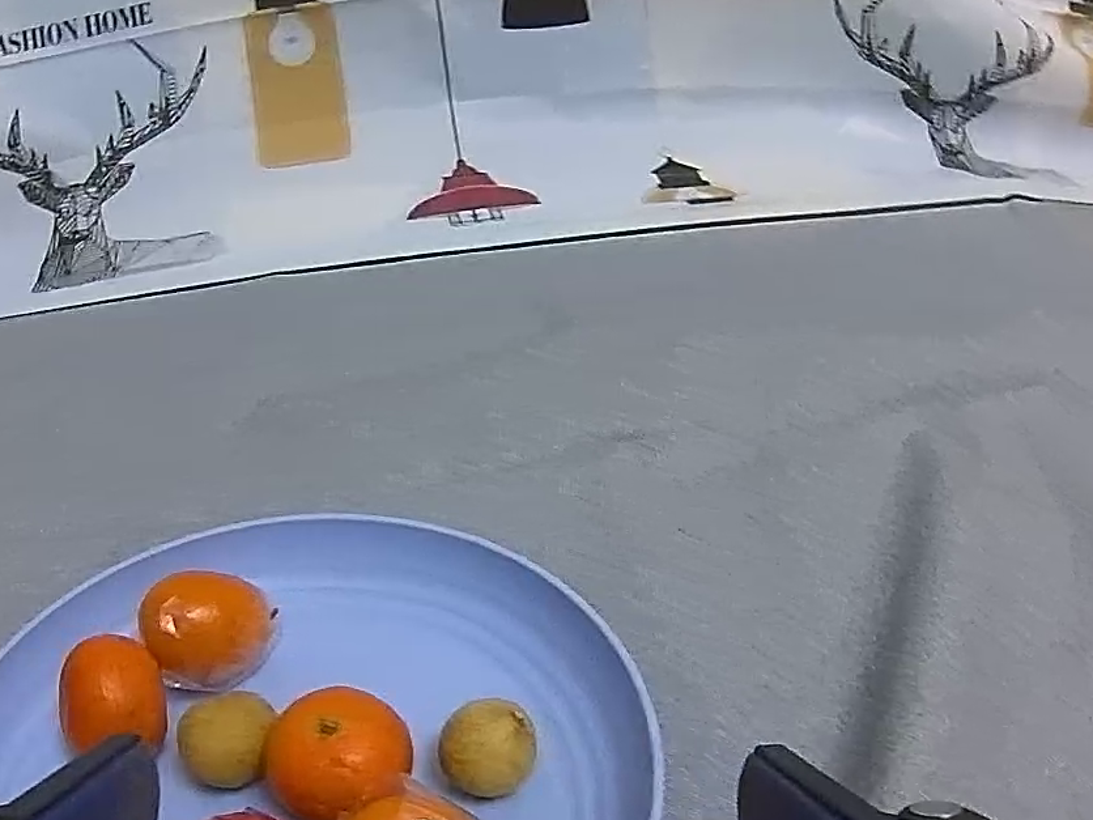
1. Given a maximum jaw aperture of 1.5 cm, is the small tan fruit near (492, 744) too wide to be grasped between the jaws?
Yep
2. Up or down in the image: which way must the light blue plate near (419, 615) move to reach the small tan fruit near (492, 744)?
Down
